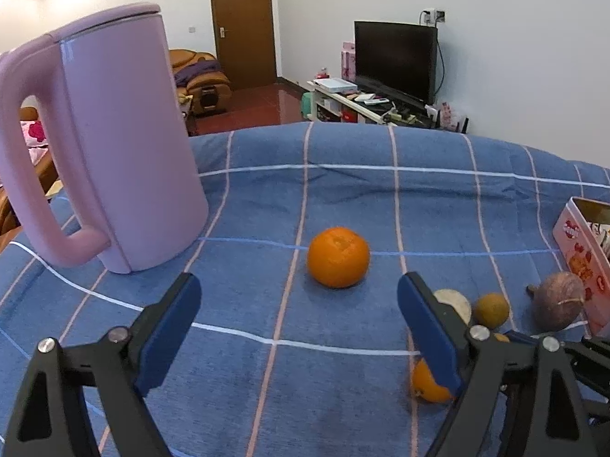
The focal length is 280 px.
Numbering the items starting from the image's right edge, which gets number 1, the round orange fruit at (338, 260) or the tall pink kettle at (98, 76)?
the round orange fruit

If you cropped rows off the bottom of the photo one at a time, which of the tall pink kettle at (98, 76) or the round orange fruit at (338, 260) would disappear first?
the round orange fruit

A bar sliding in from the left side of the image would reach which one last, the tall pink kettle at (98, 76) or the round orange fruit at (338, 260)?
the round orange fruit

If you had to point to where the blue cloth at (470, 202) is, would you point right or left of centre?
right

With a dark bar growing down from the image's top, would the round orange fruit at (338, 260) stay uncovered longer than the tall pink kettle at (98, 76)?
yes

